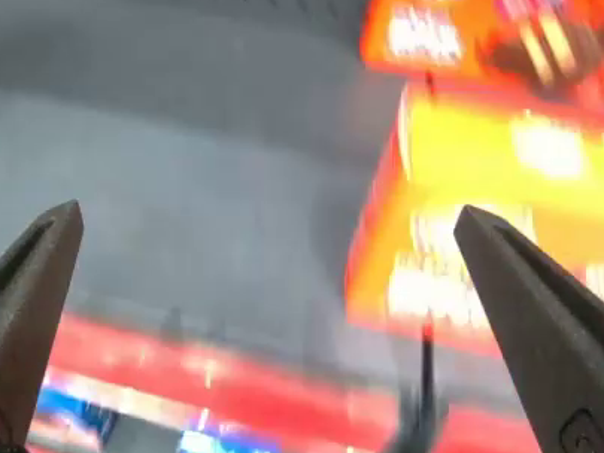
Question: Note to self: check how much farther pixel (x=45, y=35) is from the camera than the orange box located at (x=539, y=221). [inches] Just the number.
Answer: 7

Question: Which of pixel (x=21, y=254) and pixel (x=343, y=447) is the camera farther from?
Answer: pixel (x=343, y=447)

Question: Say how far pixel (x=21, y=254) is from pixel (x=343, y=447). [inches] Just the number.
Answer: 7

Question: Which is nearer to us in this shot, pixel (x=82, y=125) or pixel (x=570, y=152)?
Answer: pixel (x=570, y=152)

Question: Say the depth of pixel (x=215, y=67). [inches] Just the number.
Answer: 15

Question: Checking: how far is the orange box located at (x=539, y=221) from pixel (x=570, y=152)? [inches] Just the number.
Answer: 1

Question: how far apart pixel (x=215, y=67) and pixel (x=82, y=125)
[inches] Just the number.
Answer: 4

